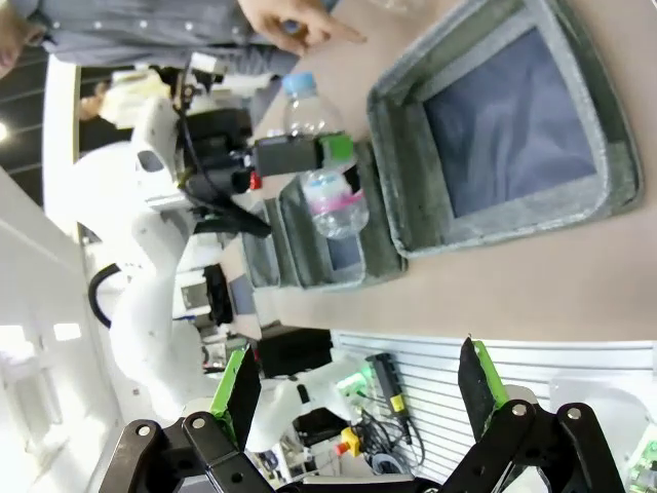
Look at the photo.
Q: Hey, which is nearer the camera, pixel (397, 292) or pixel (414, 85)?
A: pixel (414, 85)
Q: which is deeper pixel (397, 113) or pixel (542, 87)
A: pixel (397, 113)
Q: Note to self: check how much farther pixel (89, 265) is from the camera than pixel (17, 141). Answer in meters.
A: 1.465 metres
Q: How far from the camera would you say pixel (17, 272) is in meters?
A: 2.472 metres
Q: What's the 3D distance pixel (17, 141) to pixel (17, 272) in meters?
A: 2.423 metres
